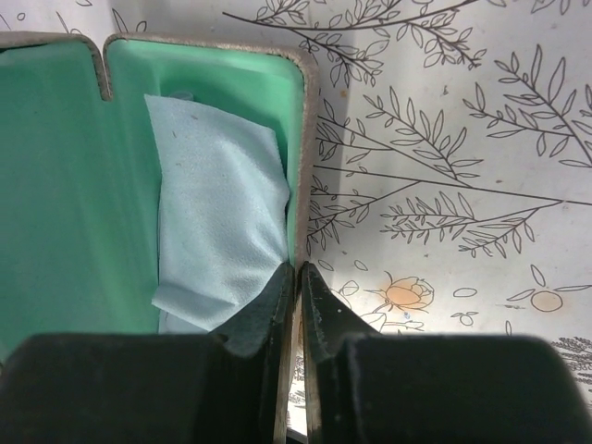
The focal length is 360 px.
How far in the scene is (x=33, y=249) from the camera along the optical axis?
11.7cm

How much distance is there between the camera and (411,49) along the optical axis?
3.90 inches

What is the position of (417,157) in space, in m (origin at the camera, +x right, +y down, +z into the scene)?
(0.037, -0.022, 0.114)

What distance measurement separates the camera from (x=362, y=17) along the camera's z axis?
9.9 centimetres

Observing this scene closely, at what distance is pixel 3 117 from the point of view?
0.100 m

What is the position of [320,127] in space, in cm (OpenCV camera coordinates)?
(0.7, -3.3, 12.2)

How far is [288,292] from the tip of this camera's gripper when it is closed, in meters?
0.030

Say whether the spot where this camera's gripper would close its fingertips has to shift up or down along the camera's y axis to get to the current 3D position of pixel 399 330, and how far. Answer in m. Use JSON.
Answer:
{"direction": "down", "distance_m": 0.026}

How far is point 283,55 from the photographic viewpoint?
0.348ft

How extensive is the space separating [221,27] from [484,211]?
0.339 ft

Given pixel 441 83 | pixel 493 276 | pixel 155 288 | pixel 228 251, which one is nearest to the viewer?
pixel 441 83

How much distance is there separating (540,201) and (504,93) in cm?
3.4

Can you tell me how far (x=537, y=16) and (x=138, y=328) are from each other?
190 millimetres

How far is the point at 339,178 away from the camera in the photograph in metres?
0.129

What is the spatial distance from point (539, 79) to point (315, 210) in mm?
80

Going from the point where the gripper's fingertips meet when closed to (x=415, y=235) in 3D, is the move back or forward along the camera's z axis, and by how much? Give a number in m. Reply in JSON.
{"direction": "back", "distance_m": 0.020}

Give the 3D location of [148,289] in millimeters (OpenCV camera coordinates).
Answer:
(-73, 30, 174)

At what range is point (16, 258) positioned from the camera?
0.112m

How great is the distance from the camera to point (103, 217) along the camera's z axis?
14.1 cm

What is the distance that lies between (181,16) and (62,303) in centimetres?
11.0

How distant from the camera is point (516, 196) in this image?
108 mm

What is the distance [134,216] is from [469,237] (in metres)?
0.133

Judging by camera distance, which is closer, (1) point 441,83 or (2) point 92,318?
(1) point 441,83

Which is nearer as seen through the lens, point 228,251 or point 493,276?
point 493,276

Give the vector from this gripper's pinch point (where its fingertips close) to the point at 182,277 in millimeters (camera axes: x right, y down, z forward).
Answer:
(-55, 6, 25)

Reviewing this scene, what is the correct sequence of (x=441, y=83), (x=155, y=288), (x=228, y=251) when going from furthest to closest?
1. (x=155, y=288)
2. (x=228, y=251)
3. (x=441, y=83)
